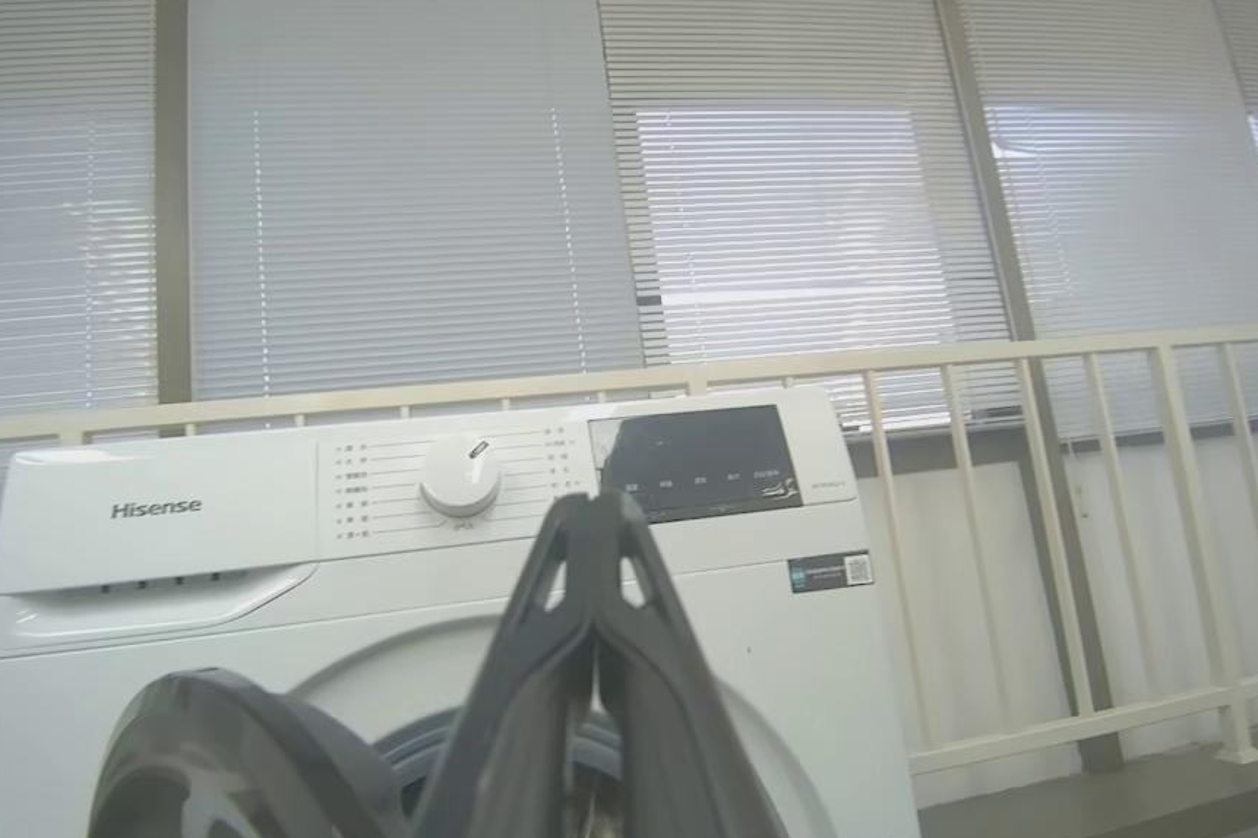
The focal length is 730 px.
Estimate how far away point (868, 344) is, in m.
1.412
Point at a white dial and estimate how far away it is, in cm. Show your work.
Pixel: (460, 478)
Edges: (454, 517), (467, 436)
Apparent size = √((467 - 454)² + (517 - 436)²) = 82 px
Actual size ≈ 5.3 cm
Distance = focal length × actual size / apparent size = 730 × 5.3 / 82 = 47.2 cm
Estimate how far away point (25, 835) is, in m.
0.390
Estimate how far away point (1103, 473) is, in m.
1.401
